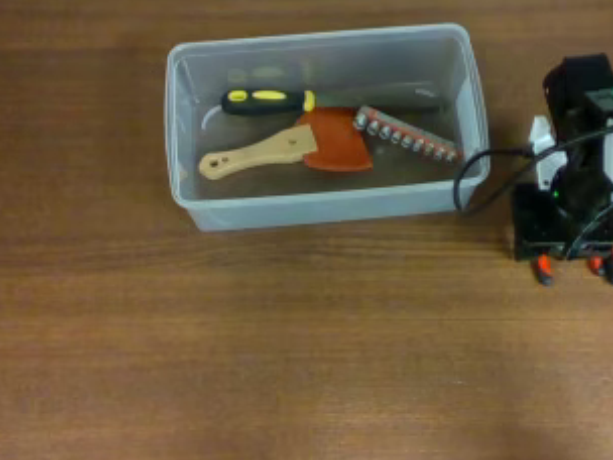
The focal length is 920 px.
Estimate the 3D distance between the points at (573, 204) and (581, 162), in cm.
8.1
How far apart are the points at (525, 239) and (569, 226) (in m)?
0.04
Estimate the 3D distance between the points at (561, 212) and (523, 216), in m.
0.04
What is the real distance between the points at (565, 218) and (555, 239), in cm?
3.1
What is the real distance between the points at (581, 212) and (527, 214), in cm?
6.4
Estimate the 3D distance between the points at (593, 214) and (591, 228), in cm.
2.1
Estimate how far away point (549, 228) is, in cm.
85.6
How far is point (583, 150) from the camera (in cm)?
71.8
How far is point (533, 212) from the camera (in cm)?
86.1
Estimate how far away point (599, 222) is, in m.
0.82
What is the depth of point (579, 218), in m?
0.82
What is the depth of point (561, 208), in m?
0.82
